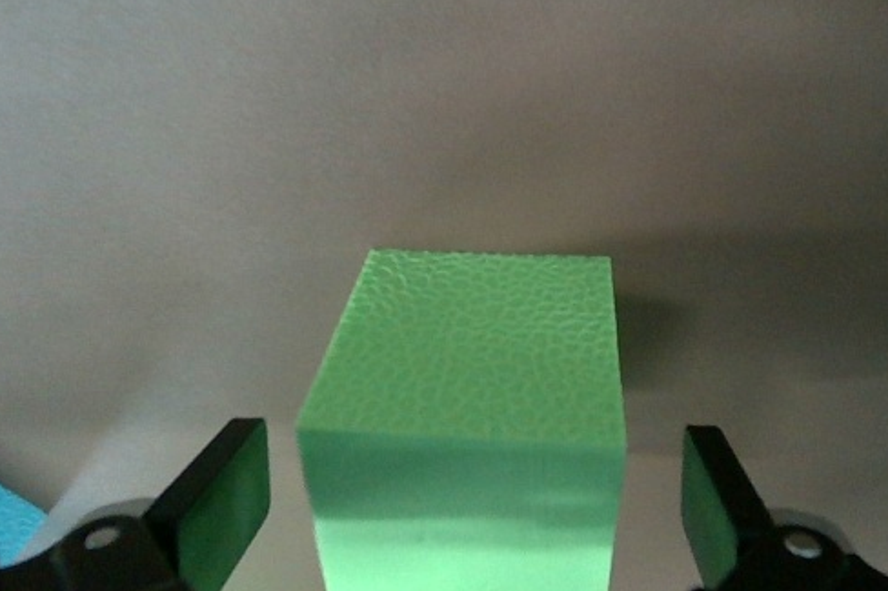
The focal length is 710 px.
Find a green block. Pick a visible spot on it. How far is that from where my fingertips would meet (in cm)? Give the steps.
Where the fingertips would meet: pixel (476, 459), depth ~ 16.4 cm
Green block: pixel (461, 426), depth ~ 12.7 cm
Ahead = object depth - fingertip depth = 12.7 - 16.4 = -3.7 cm
Right of the fingertips ~ 0.0 cm
Down from the fingertips ~ -2.0 cm
Distance = sqrt(ahead**2 + right**2 + down**2) = sqrt((-3.7)**2 + 0.0**2 + (-2.0)**2) = 4.2 cm
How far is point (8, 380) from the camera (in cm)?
20.8
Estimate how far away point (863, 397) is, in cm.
19.0
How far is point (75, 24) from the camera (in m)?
0.154
